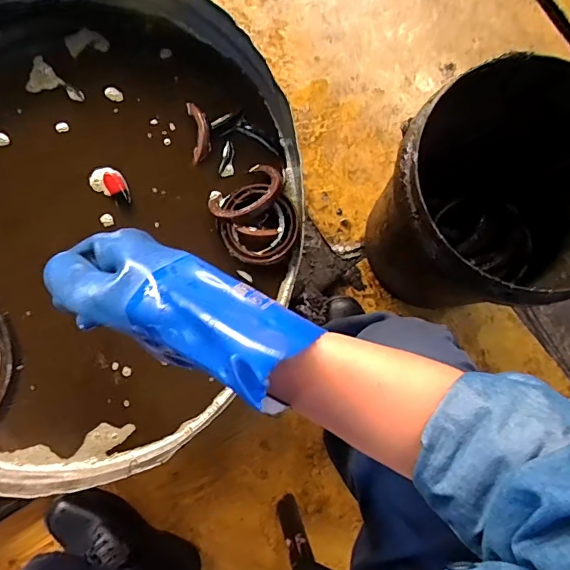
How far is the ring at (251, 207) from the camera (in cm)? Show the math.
Endpoints: (217, 218), (277, 171)
Real span ≈ 8.5 cm
Span in pixels = √((277 - 217)² + (218 - 171)²) = 76 px
Focal length ≈ 460 px
Distance = focal length · real span / span in pixels = 460 · 8.5 / 76 = 51.4 cm
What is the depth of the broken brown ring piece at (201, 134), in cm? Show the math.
Endpoints: (191, 102), (197, 164)
Real span ≈ 7.1 cm
Span in pixels = √((197 - 191)² + (164 - 102)²) = 62 px
Distance = focal length · real span / span in pixels = 460 · 7.1 / 62 = 52.7 cm
